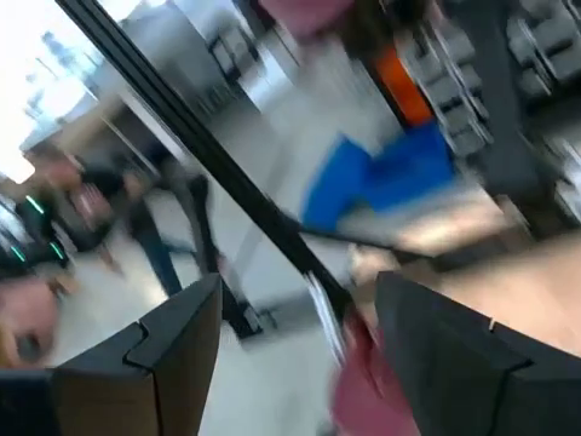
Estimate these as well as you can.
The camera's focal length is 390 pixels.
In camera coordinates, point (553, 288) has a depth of 55.9 cm.
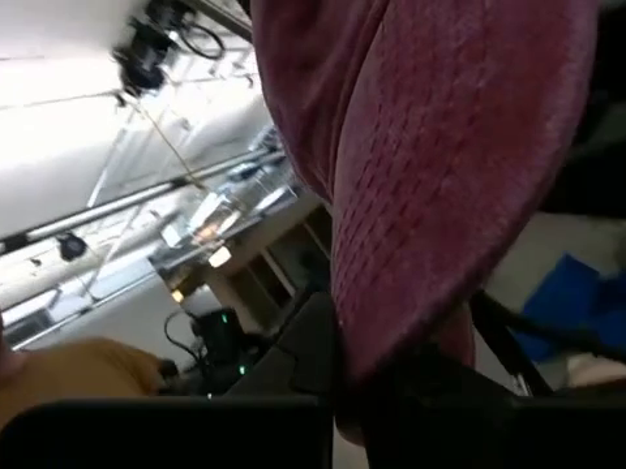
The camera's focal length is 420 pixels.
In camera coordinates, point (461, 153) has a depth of 7.4 cm.
